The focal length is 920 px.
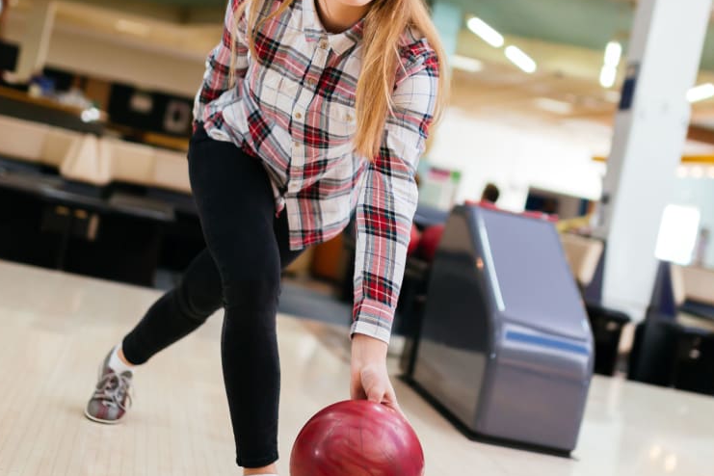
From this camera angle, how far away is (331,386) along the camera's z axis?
351cm

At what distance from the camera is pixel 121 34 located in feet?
70.0

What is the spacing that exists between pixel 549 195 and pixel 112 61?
41.2 ft

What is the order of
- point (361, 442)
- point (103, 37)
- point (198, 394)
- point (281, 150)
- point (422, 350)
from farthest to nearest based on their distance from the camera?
point (103, 37) > point (422, 350) > point (198, 394) > point (281, 150) > point (361, 442)

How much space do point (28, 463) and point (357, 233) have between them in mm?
902

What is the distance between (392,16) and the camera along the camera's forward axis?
1664 mm

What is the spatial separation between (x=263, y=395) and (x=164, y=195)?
239 inches

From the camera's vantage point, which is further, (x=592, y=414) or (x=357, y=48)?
(x=592, y=414)

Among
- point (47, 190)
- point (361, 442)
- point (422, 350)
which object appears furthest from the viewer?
point (47, 190)

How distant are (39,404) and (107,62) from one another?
21.3 m

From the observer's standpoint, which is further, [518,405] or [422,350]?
[422,350]

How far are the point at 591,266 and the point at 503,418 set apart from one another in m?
3.07

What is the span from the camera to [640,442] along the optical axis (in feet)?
12.3

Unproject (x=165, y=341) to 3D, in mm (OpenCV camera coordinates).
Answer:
(-453, 244, 2213)

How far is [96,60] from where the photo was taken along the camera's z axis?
22.5 meters

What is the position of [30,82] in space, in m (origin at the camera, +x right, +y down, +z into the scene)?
(-4.47, -2.13, 12.65)

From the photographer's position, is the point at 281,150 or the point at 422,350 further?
the point at 422,350

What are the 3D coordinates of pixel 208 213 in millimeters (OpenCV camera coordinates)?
(-282, -47, 1764)

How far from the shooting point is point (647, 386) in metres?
5.53

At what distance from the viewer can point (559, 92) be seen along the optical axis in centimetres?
1640

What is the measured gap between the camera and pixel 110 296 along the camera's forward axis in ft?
14.9

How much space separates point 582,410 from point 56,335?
1879 millimetres

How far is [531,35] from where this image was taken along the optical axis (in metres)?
13.6
